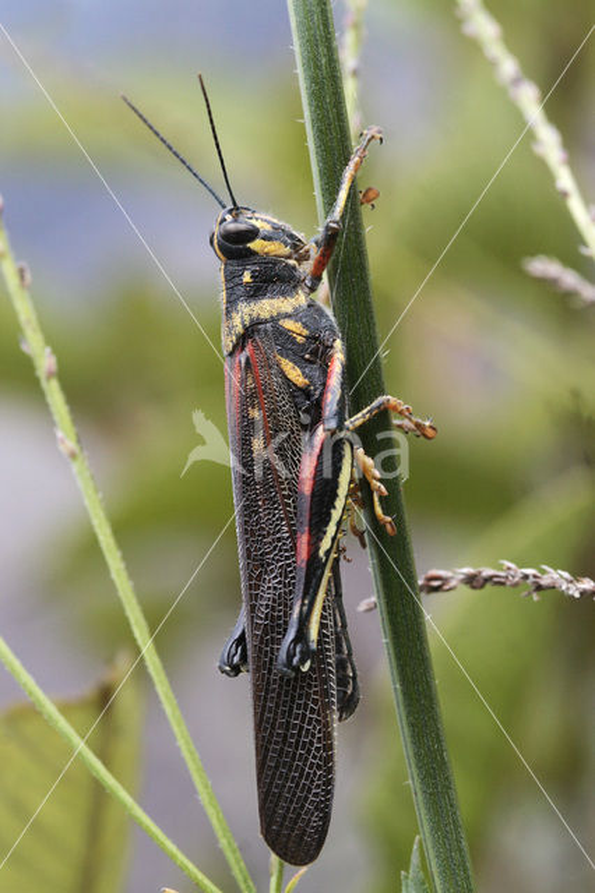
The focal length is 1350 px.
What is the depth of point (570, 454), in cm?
16.3
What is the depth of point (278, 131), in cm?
17.7
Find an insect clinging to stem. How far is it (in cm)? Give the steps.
Position in the image: (292, 500)
Endpoints: (203, 87), (303, 863)
Size in the image = sqrt((303 - 203)^2 + (863 - 87)^2) = 782 px
Physical size ≈ 7.8 cm
Depth = focal length * physical size / size in the image = 1350 * 7.8 / 782 = 13.5 cm
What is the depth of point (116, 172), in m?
0.183
